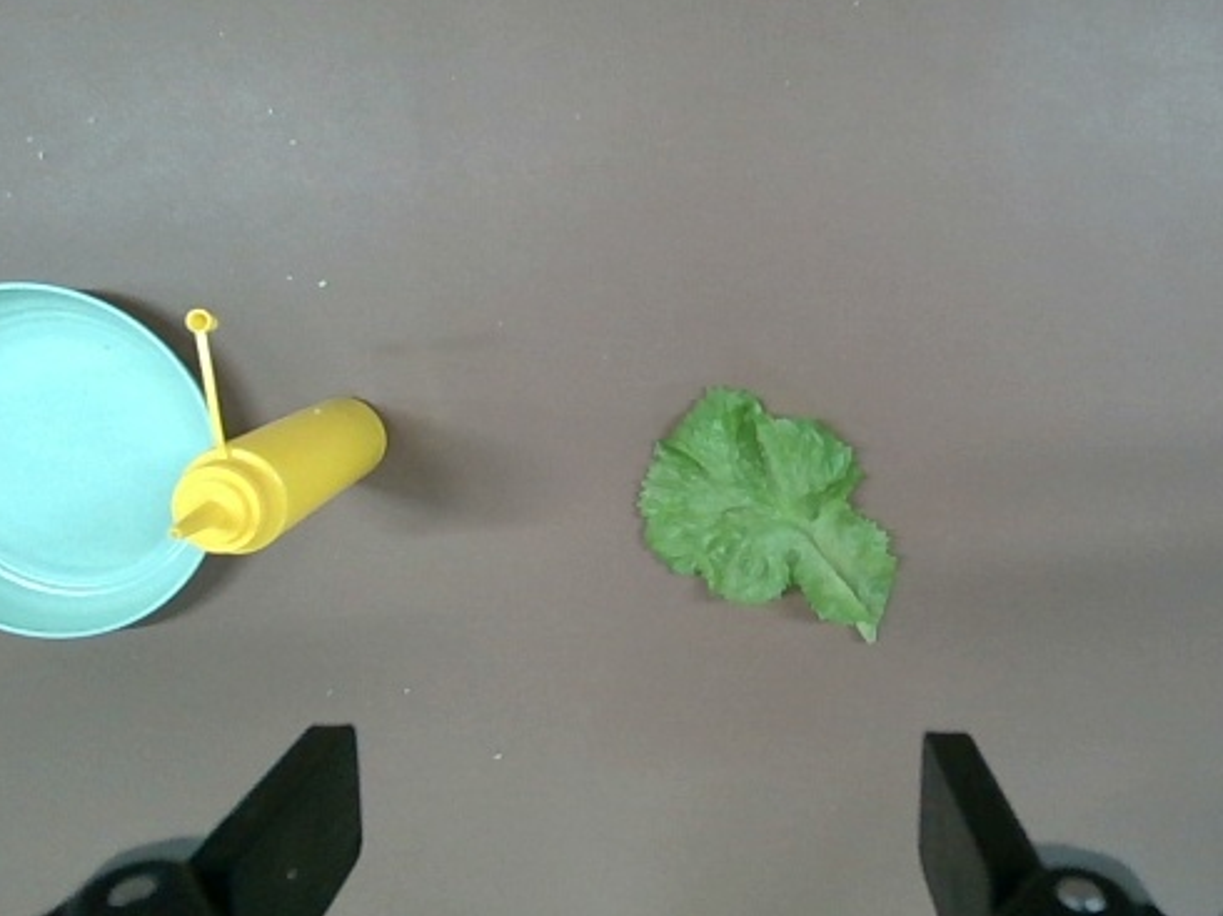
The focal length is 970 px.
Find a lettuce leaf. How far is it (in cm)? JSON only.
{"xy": [747, 487], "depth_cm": 54.0}
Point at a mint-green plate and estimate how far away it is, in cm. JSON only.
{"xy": [53, 418], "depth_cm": 53.7}
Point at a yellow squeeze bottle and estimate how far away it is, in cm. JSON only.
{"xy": [265, 480], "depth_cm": 40.8}
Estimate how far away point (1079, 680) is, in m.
0.571
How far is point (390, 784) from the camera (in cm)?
58.0
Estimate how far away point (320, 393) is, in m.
0.542
